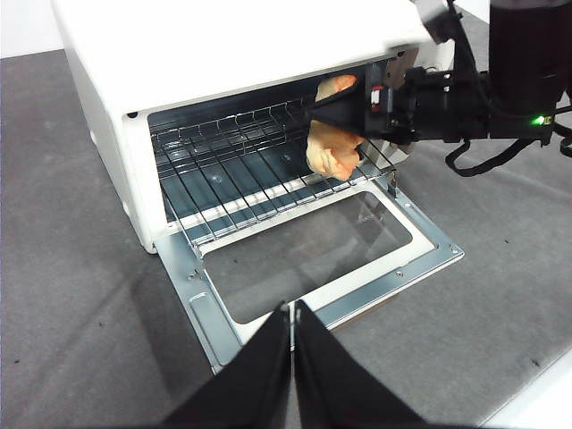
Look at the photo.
dist the dropped door @ (314,259) to point (295,407)? (in centimetres) 15.9 centimetres
Estimate depth: the dropped door @ (314,259). (in centimetres) 46.4 centimetres
So how far away from us is point (253,49) in this picture? (in centimetres) 34.5 centimetres
How far apart are point (254,305) and point (253,49) in real space, point to point? (in centimetres) 24.5 centimetres
